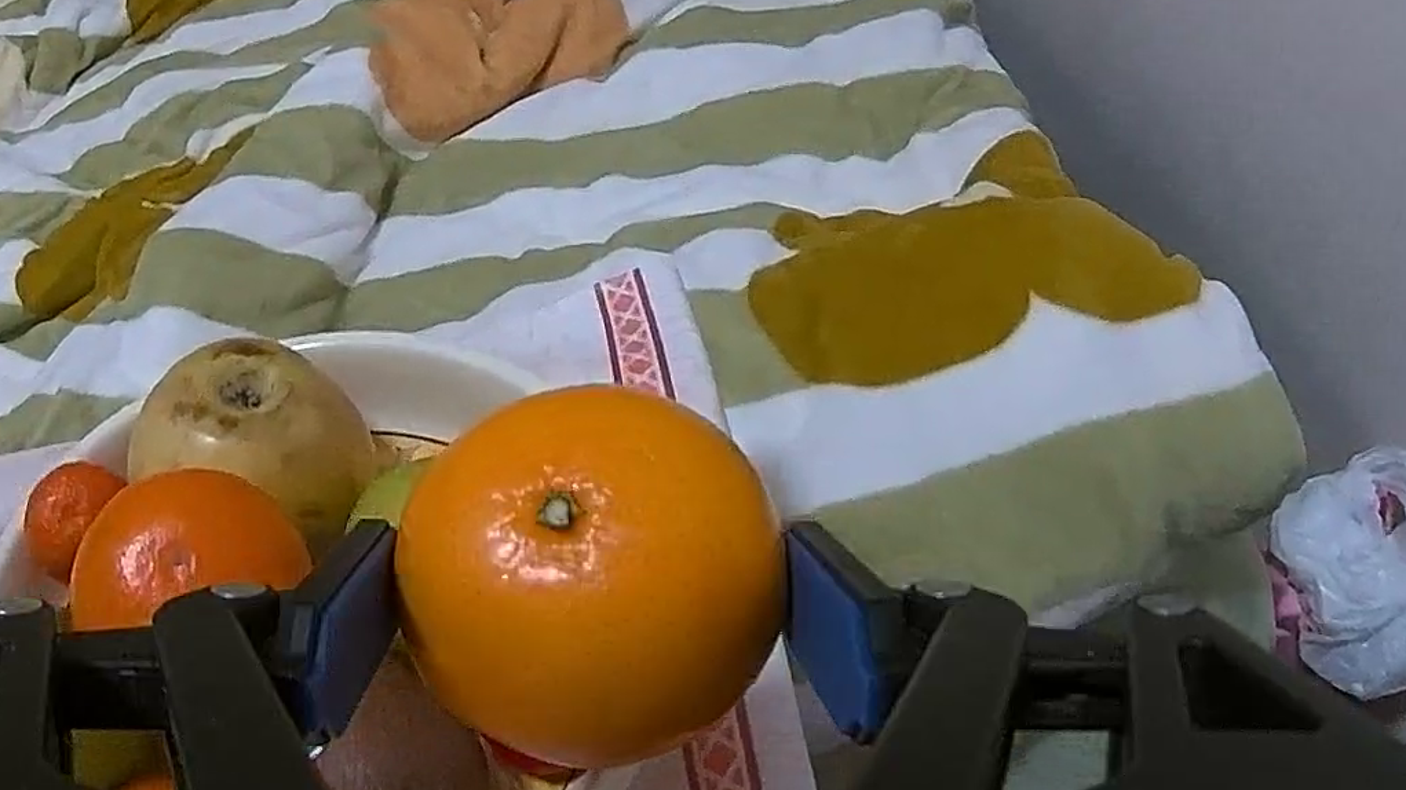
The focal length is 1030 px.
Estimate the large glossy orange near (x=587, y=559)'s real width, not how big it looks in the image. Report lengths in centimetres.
5 centimetres
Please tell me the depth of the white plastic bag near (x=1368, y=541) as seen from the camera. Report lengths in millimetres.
489 millimetres
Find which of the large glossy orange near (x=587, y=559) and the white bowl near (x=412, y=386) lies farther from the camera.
the white bowl
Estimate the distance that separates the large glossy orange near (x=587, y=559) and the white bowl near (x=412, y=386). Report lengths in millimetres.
198 millimetres
